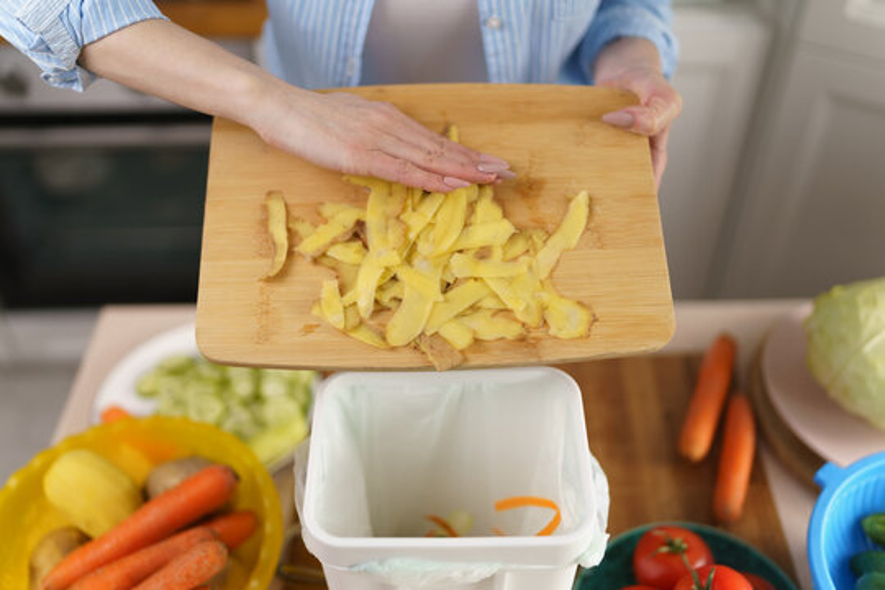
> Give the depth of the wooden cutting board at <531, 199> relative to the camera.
About 0.858 metres.
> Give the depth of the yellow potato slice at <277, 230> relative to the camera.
About 0.831 metres.
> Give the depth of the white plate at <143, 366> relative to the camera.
About 1.031 metres.
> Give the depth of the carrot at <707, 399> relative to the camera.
About 0.974 metres.
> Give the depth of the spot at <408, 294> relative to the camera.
About 0.807 metres.
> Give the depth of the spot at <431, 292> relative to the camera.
About 0.807 metres.
